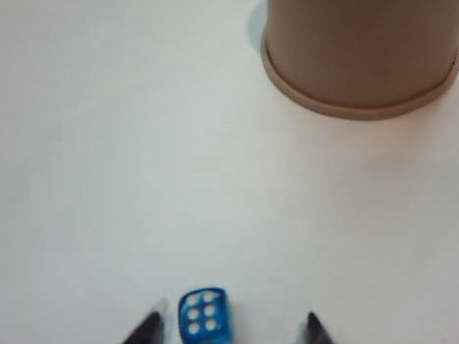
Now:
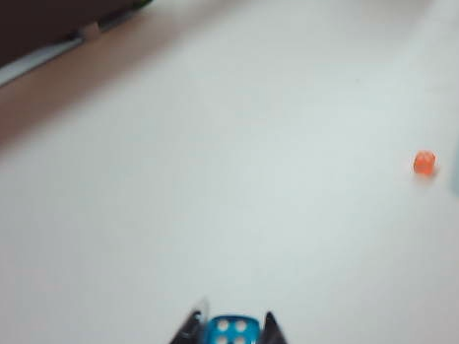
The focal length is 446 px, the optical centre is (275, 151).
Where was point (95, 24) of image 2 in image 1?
out of view
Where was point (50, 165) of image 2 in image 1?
out of view
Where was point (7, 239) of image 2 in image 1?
out of view
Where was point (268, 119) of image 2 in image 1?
out of view
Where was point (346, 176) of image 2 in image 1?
out of view
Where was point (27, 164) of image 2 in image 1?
out of view
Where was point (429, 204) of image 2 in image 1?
out of view
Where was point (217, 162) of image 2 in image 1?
out of view
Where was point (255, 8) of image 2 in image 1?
out of view
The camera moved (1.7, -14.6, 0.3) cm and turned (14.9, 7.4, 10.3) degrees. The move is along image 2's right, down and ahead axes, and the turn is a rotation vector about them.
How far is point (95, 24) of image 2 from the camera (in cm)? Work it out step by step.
Match in image 1: out of view, so can't triangulate
Depth ≈ 51.3 cm
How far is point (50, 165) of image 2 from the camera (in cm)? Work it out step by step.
Match in image 1: out of view, so can't triangulate
Depth ≈ 35.1 cm
